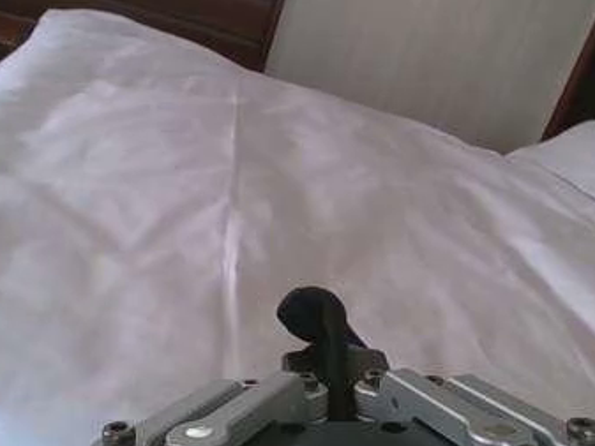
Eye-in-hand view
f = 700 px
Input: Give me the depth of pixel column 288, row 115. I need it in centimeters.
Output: 111.8 cm.
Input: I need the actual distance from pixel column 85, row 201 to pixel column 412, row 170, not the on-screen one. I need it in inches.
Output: 22.1 in.
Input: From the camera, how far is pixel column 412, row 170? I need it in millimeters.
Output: 1036 mm.
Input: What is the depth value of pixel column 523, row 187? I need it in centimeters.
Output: 125.3 cm.
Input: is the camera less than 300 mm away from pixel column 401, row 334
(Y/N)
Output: N.
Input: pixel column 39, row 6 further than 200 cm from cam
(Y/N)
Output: Y.
